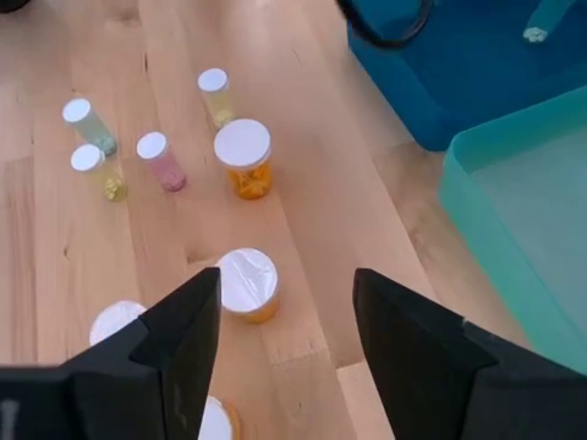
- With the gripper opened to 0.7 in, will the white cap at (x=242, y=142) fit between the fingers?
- No.
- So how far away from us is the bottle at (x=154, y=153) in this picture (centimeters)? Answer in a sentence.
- From the lens, the bottle at (x=154, y=153) is about 32.8 cm away.
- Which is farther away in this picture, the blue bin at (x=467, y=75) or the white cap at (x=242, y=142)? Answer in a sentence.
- Comparing the blue bin at (x=467, y=75) with the white cap at (x=242, y=142), the object at greater depth is the blue bin.
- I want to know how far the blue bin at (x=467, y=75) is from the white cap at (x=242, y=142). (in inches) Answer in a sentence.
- The 3D distance between the blue bin at (x=467, y=75) and the white cap at (x=242, y=142) comes to 9.8 in.
